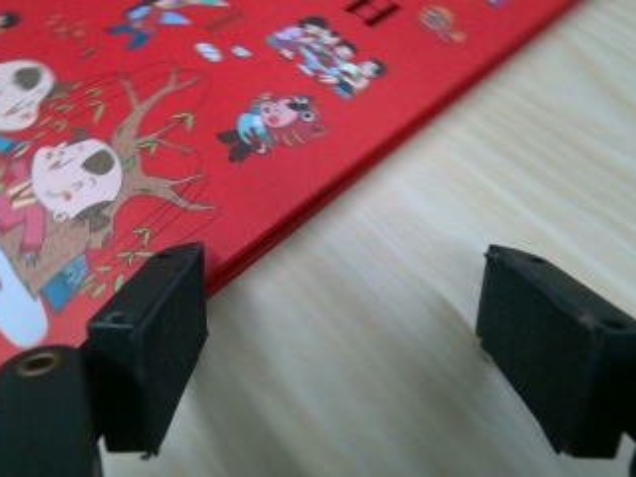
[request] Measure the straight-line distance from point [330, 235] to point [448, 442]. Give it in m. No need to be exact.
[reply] About 0.06 meters
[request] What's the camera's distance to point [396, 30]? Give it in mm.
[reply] About 135 millimeters
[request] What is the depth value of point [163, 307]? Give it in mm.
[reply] About 67 millimeters
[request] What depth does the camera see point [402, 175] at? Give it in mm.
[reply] About 128 millimeters
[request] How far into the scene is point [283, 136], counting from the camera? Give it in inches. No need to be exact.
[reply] About 4 inches
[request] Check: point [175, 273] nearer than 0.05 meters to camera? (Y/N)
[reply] N
